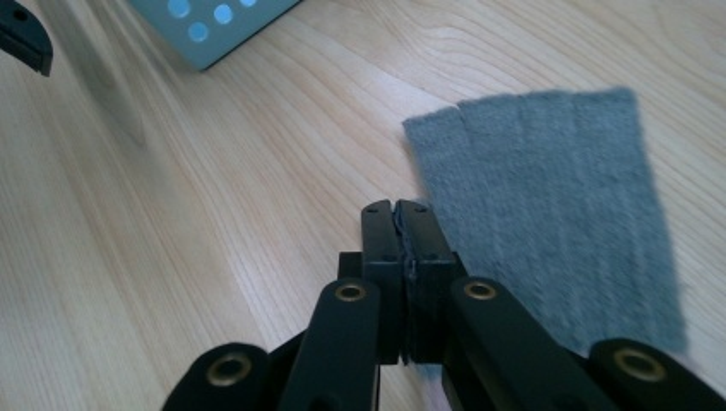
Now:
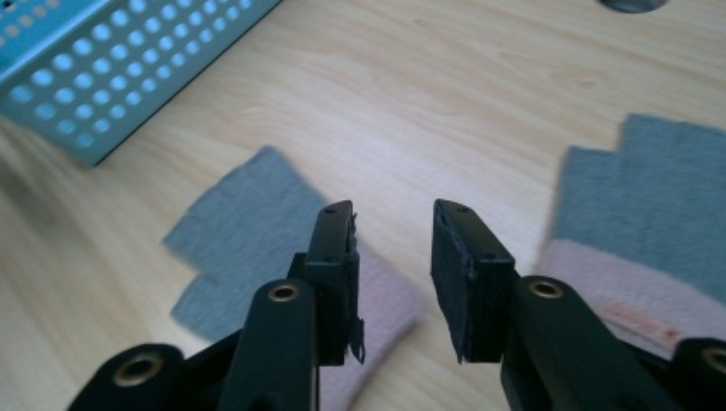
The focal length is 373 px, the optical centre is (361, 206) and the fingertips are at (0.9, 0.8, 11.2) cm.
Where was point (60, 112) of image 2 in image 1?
out of view
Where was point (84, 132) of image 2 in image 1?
[200, 20]
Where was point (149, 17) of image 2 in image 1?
out of view
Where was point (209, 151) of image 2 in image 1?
[370, 85]
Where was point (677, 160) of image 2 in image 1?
out of view
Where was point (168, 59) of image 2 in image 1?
out of view
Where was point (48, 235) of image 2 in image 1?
[137, 160]
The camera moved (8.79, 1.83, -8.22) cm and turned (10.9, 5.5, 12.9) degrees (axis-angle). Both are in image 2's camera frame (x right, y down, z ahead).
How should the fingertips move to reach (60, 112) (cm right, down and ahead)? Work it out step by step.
Same point in image 1: out of view, so can't triangulate
Estimated depth ≈ 24.3 cm
Right of the camera ≈ -19.8 cm
Down from the camera ≈ -6.2 cm
Offset = (right, down, depth) - fingertips = (-19.8, -6.2, 24.3) - (0.9, 0.8, 11.2) = (-20.7, -7.0, 13.1) cm
Between the fingers? no
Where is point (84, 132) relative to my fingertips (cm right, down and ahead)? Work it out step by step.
Same point in image 1: (200, 20)
Lens distortion: small
Without the rotation = (200, 20) rotated by (-10.9, -5.5, -12.9) degrees = (138, 137)
Disparity in x = 138 - 84 = 54 px
Pixels from centre = 138 - 361 = -223 px
Depth = (focal length × move right - pixels from centre × move ahead) / disparity = (373 × 8.79 - (-223) × (-8.22)) / 54 = (3278.67 - 1833.06) / 54 = 1445.61 / 54 = 26.8 cm
Right of the camera ≈ -20.1 cm
Down from the camera ≈ -5.4 cm
Offset = (right, down, depth) - fingertips = (-20.1, -5.4, 26.8) - (0.9, 0.8, 11.2) = (-21.0, -6.2, 15.6) cm
Between the fingers? no
